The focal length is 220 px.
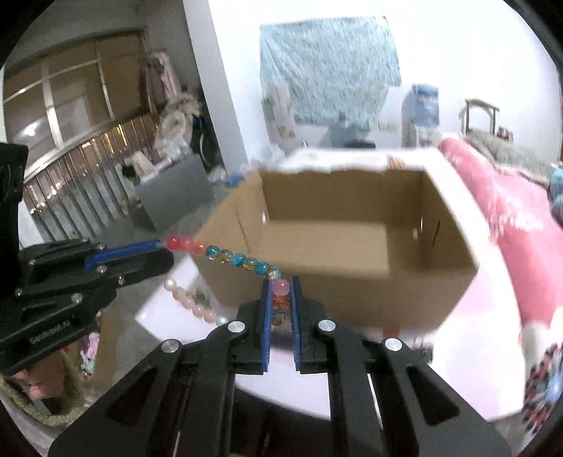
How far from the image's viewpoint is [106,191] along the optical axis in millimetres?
1793

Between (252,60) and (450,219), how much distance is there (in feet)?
7.105

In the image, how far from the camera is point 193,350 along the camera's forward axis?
0.070 meters

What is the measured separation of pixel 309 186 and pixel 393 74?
6.067 ft

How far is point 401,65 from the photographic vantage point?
122.0 centimetres

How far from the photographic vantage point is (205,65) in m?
1.319

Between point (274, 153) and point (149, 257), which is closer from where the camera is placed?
point (149, 257)

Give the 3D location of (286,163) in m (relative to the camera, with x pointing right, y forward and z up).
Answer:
(0.023, 0.700, 0.232)

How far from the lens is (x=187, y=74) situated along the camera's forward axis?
1773 mm

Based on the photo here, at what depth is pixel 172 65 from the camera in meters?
1.691

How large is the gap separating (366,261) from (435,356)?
0.175 metres

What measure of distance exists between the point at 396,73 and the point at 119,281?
2153 millimetres

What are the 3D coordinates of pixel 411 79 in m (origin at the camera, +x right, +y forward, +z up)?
(1.154, 1.261, 1.331)

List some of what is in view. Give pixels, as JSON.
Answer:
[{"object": "pink bed", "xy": [510, 210]}, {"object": "string", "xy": [225, 254]}]

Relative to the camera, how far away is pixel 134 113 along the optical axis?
184.4 centimetres

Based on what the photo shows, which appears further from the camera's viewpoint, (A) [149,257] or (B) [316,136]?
(B) [316,136]

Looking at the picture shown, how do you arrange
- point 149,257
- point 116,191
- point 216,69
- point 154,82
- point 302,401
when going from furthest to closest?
point 116,191 → point 154,82 → point 216,69 → point 302,401 → point 149,257

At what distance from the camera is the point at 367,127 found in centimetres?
171.4
